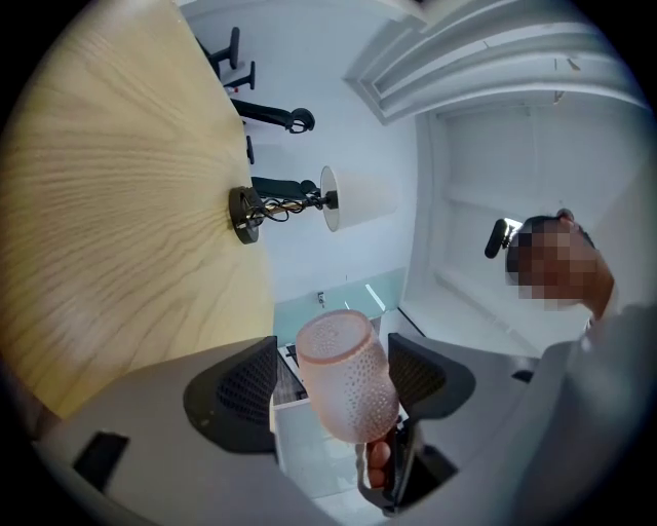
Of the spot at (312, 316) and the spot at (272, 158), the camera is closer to the spot at (272, 158).
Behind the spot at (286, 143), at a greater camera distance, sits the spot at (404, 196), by 23.0 inches.
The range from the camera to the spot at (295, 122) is 32.9 inches.
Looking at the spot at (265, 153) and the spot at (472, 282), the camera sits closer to the spot at (265, 153).
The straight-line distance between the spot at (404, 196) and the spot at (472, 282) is 75.2 inches.
